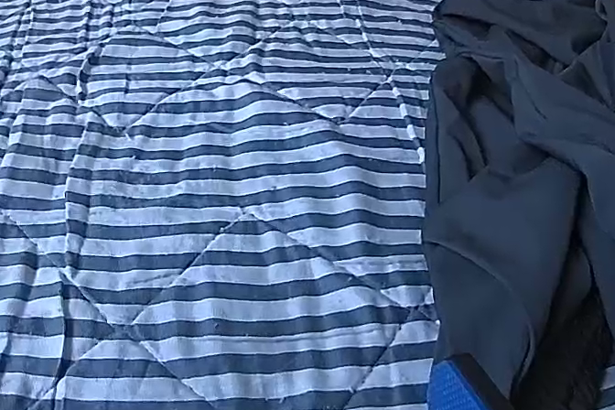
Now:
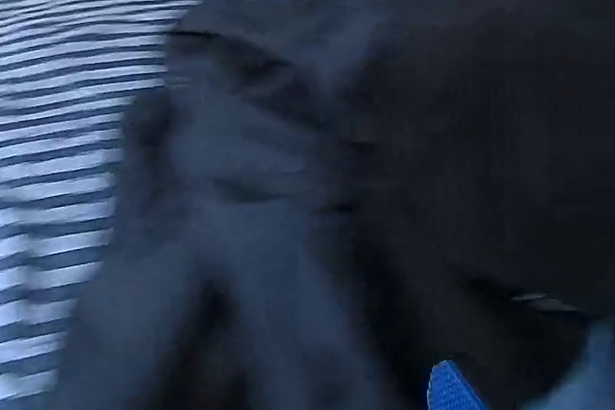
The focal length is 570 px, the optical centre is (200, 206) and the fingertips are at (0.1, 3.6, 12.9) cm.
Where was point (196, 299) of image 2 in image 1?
[572, 225]
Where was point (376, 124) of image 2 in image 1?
out of view
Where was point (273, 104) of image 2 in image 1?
[579, 86]
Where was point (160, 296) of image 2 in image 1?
[553, 219]
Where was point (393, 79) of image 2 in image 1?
out of view
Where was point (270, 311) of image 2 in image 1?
out of view
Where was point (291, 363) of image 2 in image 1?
out of view
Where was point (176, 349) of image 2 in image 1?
[556, 262]
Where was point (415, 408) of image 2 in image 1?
out of view
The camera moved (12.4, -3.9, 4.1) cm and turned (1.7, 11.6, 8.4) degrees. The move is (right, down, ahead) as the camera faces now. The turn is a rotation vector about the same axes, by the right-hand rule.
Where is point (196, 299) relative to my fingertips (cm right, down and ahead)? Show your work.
In image 1: (572, 225)
Lens distortion: too large to triangulate
Depth by eye ~ 21.4 cm
Right of the camera = (x - centre x) * depth / focal length = (196 - 200) * 21.4 / 570 = -0.2 cm
Down from the camera = (y - centre y) * depth / focal length = (299 - 206) * 21.4 / 570 = 3.5 cm
Offset = (right, down, depth) - fingertips = (-0.2, 3.5, 21.4) - (0.1, 3.6, 12.9) = (-0.3, -0.1, 8.5) cm
Is that point where the fingertips would close? no
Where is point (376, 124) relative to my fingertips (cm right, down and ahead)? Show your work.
In image 1: out of view, so can't triangulate
Depth by eye ~ 21.5 cm
Right of the camera ~ 6.9 cm
Down from the camera ~ -3.2 cm
Offset = (right, down, depth) - fingertips = (6.9, -3.2, 21.5) - (0.1, 3.6, 12.9) = (6.8, -6.8, 8.6) cm
Is that point where the fingertips would close? no
